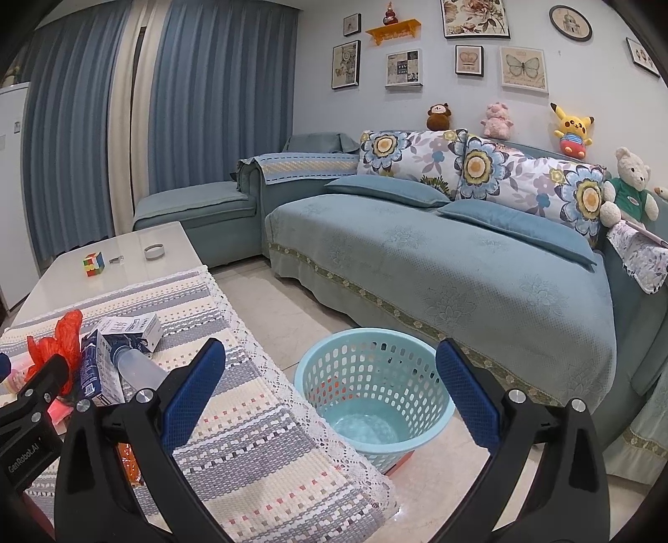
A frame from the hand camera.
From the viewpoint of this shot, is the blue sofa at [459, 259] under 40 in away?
Yes.
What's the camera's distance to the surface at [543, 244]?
26.0 in.
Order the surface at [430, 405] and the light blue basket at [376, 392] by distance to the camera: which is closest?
The surface at [430, 405].
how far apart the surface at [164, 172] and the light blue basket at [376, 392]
90.2 in.
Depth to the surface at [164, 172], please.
69.6 in.
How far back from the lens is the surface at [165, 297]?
18.1 in.
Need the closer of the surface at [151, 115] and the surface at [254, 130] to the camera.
The surface at [151, 115].
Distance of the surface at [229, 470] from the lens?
7.0 in.
